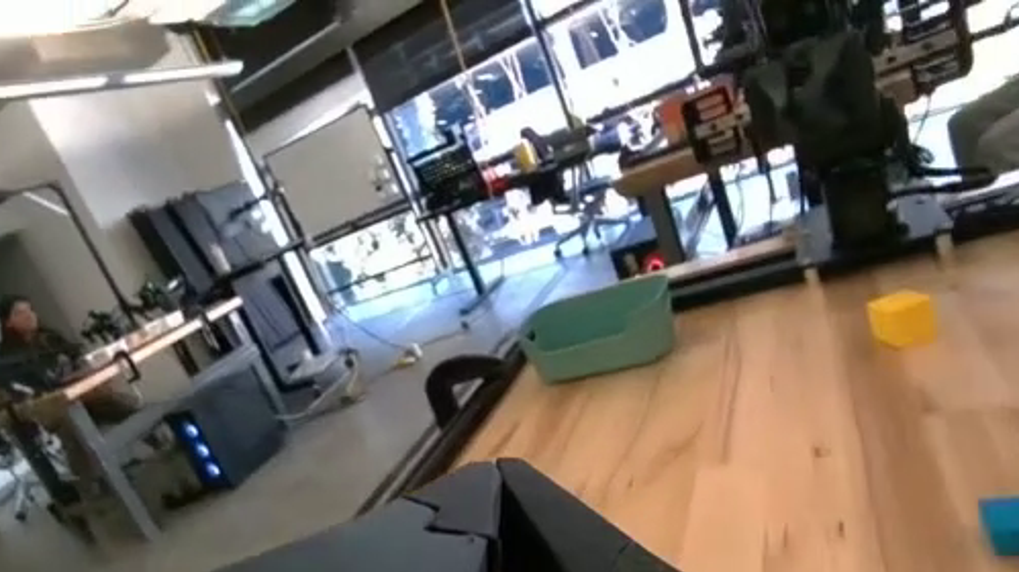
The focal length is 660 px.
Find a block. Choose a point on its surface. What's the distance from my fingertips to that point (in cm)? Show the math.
Where the fingertips would meet: at (490, 490), depth ≈ 11.0 cm
Block: at (901, 313), depth ≈ 47.1 cm
Ahead = object depth − fingertip depth = 47.1 − 11.0 = 36.1 cm
Right of the fingertips ≈ 33.0 cm
Down from the fingertips ≈ -6.3 cm
Distance = √(ahead² + right² + down²) = √(36.1² + 33.0² + (-6.3)²) = 49.3 cm
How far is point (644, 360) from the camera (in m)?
0.637
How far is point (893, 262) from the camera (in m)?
0.615
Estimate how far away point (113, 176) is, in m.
4.626
